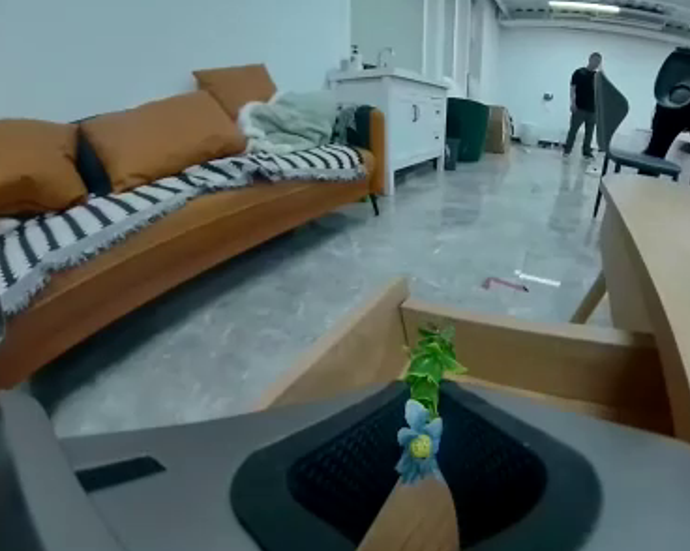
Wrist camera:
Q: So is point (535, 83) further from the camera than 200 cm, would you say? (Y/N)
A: Y
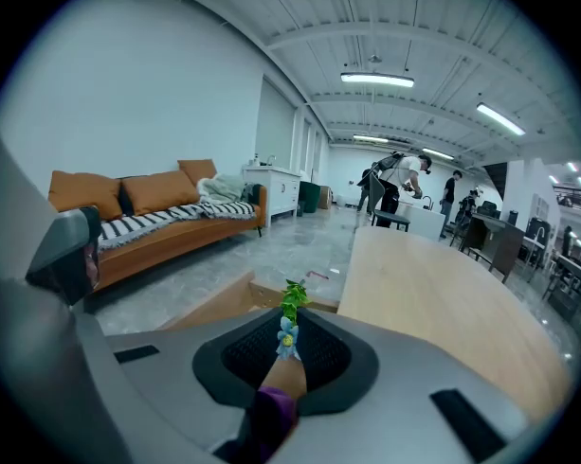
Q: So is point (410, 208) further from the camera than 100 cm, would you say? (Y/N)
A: Y
